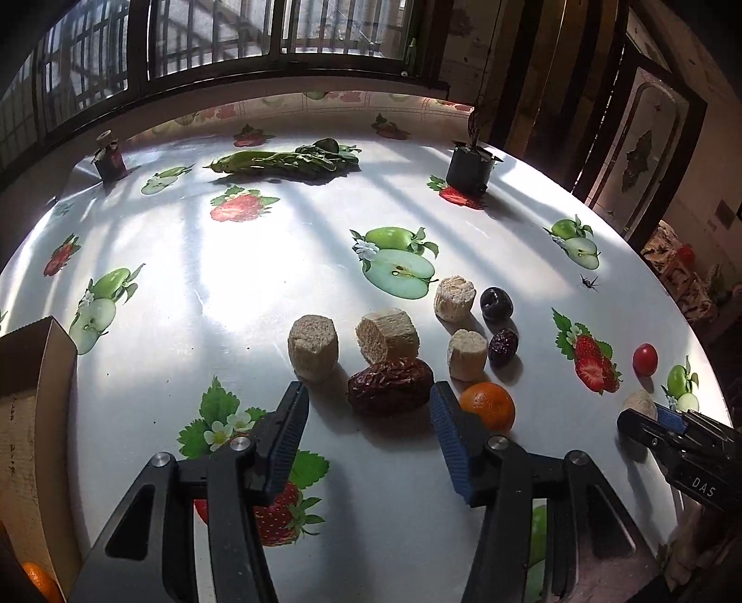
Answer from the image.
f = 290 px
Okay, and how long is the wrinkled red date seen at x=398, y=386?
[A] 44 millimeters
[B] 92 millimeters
[A] 44 millimeters
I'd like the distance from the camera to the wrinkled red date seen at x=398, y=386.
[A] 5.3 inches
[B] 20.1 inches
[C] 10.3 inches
[A] 5.3 inches
